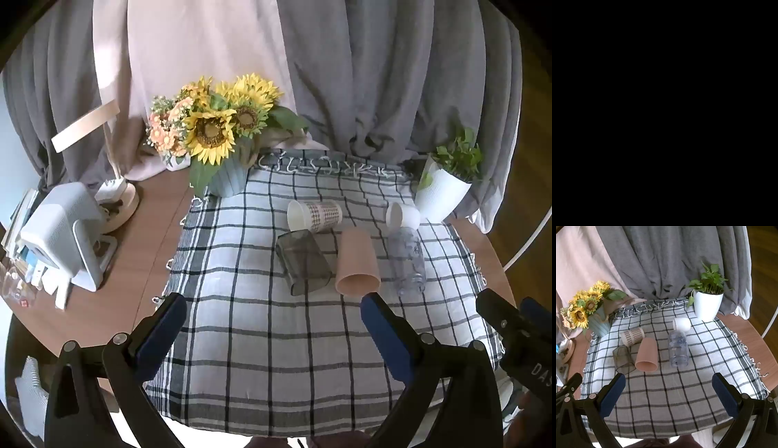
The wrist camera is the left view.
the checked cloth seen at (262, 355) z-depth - 0.270 metres
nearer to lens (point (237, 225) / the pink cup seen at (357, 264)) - the pink cup seen at (357, 264)
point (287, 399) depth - 0.225 metres
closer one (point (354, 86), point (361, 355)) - point (361, 355)
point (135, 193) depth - 0.466 metres
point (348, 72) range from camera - 0.342 metres
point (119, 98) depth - 0.384 metres
